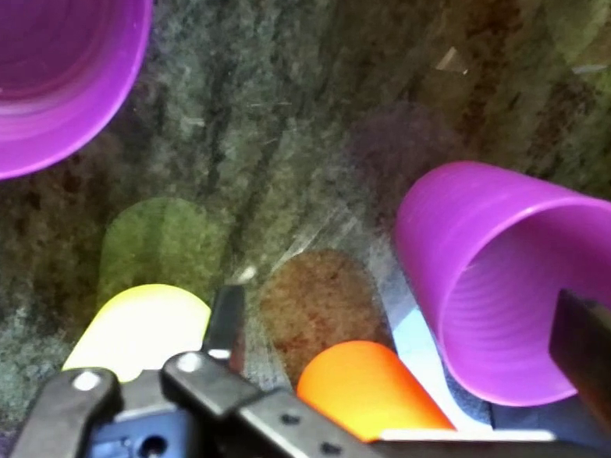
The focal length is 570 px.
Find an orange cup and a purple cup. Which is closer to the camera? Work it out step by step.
Orange cup: at (360, 386), depth ≈ 23.6 cm
Purple cup: at (463, 246), depth ≈ 18.1 cm
Compare the depths: 18.1 < 23.6
Closer: purple cup
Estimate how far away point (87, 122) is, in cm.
18.4
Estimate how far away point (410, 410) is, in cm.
21.7
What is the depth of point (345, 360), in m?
0.260
